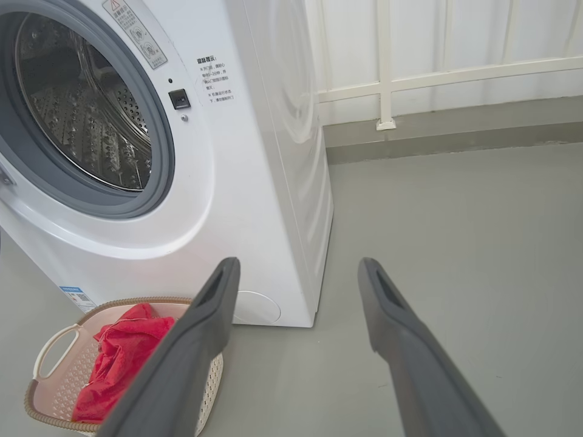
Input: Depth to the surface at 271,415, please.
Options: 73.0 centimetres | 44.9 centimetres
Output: 44.9 centimetres
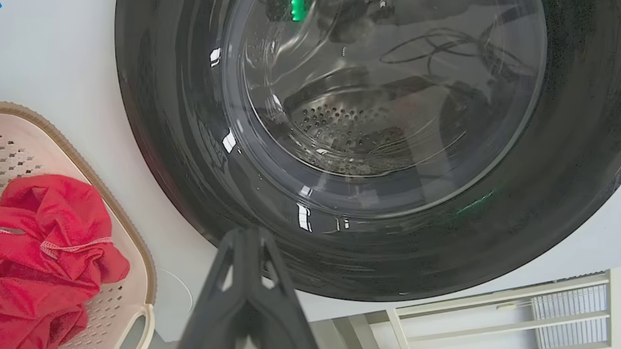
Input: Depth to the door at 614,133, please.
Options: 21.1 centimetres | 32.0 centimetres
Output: 32.0 centimetres
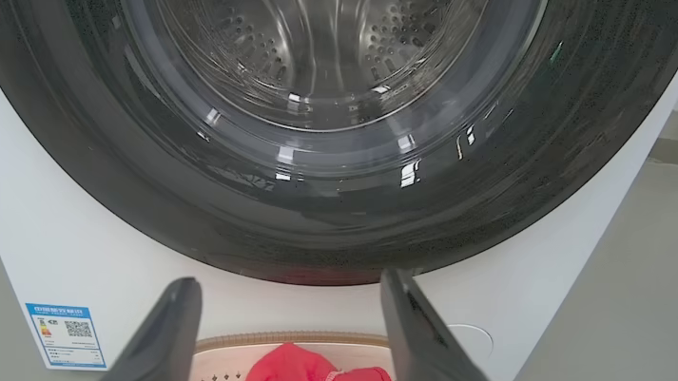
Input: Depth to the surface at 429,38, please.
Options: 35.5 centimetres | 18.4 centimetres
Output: 35.5 centimetres
